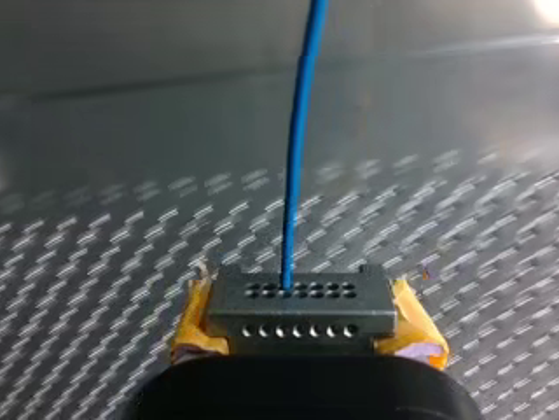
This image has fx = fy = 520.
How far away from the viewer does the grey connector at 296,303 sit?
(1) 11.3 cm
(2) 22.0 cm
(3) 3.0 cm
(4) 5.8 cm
1
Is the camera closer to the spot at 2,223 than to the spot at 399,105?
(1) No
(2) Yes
1
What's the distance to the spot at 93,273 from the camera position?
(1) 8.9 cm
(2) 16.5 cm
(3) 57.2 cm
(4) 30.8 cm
4
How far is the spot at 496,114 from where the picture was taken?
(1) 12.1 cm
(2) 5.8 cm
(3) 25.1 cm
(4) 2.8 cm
3
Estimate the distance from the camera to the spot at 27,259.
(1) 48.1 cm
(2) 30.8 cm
2
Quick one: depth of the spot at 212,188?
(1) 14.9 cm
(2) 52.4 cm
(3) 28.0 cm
3
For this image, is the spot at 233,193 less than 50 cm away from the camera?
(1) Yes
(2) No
1
